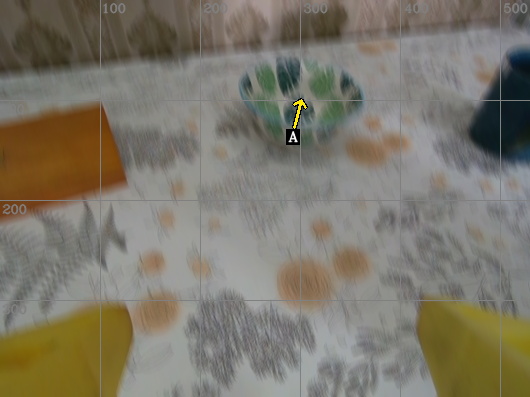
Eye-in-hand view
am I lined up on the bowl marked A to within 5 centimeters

Yes.

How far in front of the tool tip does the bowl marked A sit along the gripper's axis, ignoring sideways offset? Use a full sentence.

The fingertips would draw level with the bowl marked A after a forward move of 31.6 centimeters.

